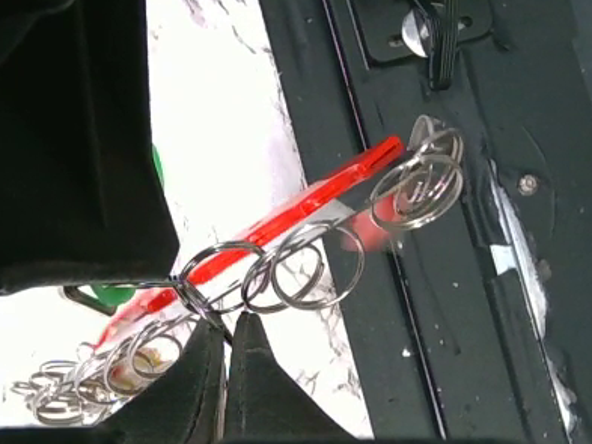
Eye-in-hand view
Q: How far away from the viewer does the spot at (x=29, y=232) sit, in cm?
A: Approx. 8.2 cm
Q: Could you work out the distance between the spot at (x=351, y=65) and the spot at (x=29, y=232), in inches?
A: Approx. 10.7 in
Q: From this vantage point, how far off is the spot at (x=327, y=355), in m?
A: Approx. 0.317 m
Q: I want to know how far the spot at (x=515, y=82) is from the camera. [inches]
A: Approx. 12.9 in
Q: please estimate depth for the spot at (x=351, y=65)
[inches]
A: Approx. 13.0 in
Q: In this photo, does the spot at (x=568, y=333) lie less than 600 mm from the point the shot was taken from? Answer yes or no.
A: Yes
